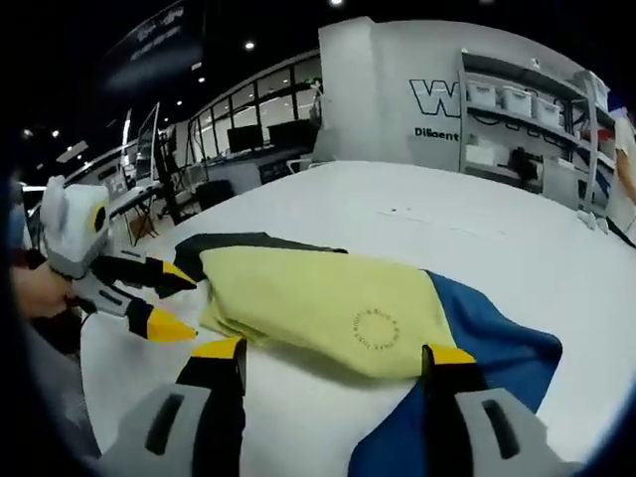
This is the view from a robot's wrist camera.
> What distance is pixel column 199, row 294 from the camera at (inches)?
~8.7 inches
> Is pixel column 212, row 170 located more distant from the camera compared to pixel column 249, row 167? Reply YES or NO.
YES
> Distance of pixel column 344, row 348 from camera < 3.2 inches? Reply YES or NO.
NO
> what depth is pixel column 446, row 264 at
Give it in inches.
~9.4 inches
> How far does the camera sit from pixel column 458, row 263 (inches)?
~9.3 inches
